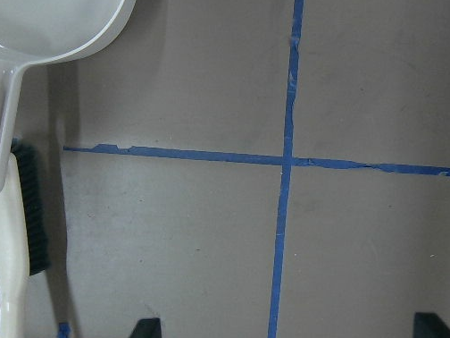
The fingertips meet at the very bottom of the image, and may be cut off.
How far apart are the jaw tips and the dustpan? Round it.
44 cm
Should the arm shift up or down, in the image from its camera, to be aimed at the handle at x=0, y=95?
up
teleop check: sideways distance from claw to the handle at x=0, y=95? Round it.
25 cm to the left
